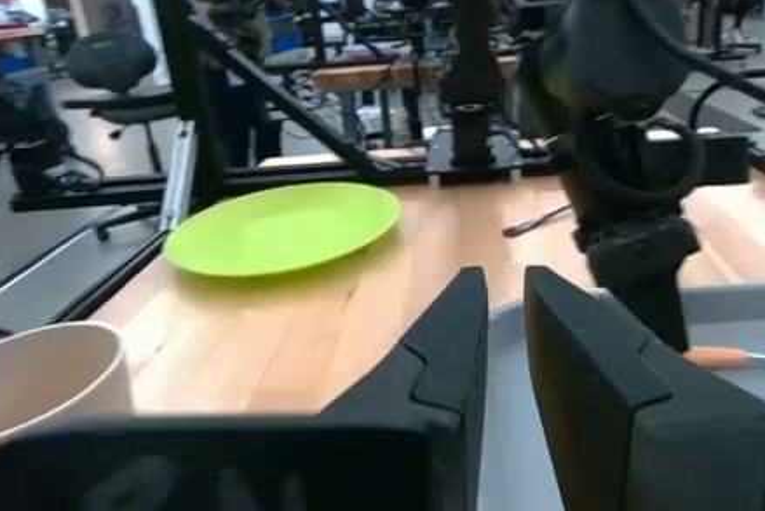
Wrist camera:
Input: Suppose two copies of the tan cup slid sideways at the same speed in opposite directions. Which way, left or right, is the one that exits the photo last going?
Output: right
Input: Taking x to grow rightward, would the offset dx = x_object - x_centre for the tan cup be negative or positive?
Output: negative
